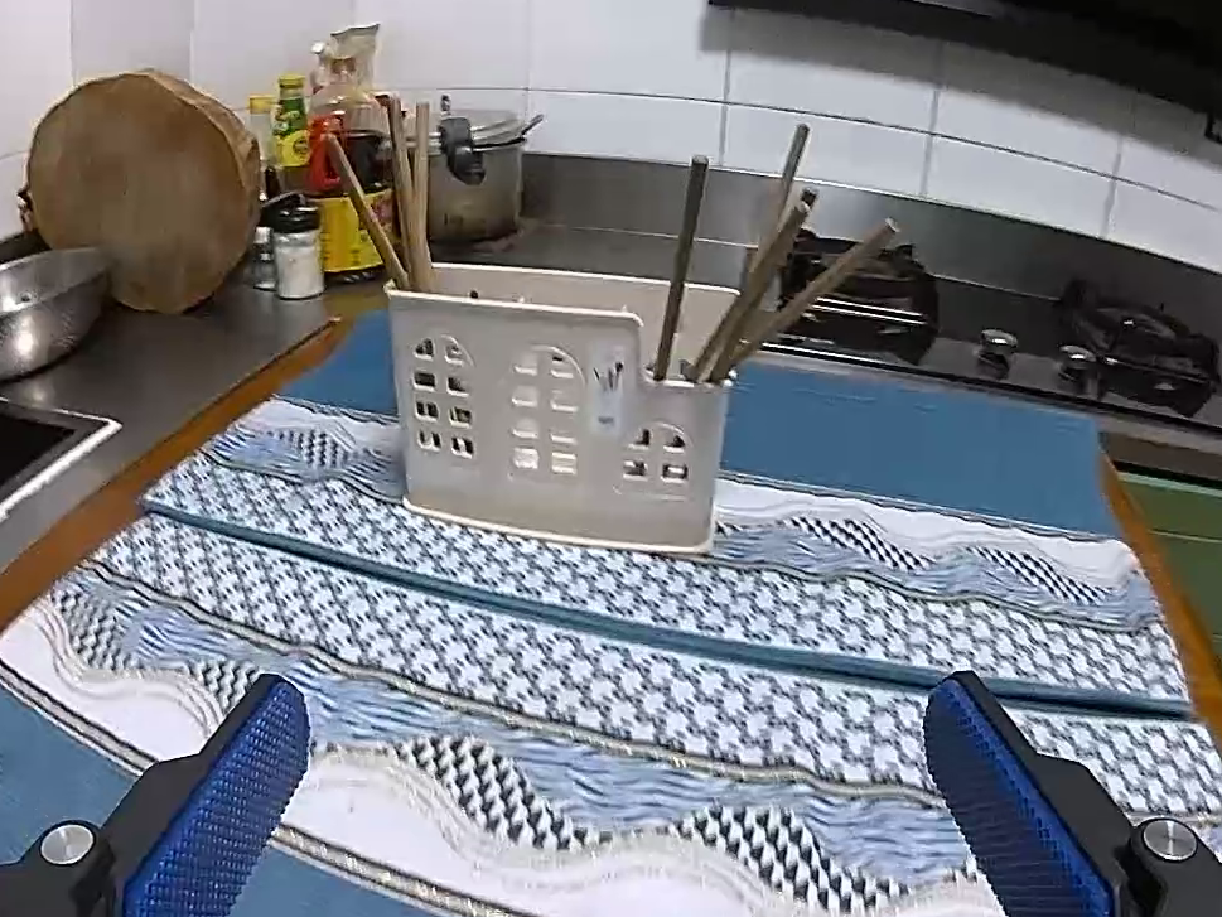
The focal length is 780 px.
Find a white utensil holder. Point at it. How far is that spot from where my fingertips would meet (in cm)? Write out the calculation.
Where the fingertips would meet: at (616, 679), depth ≈ 12.9 cm
White utensil holder: at (539, 423), depth ≈ 42.3 cm
Forward = object depth − fingertip depth = 42.3 − 12.9 = 29.4 cm
Right of the fingertips ≈ -4.0 cm
Down from the fingertips ≈ -5.9 cm
Straight-line distance = √(forward² + right² + down²) = √(29.4² + (-4.0)² + (-5.9)²) = 30.3 cm
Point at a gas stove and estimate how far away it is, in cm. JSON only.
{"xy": [1086, 350], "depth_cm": 81.4}
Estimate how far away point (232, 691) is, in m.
0.338
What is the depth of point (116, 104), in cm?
71.3
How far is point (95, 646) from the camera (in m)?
0.351
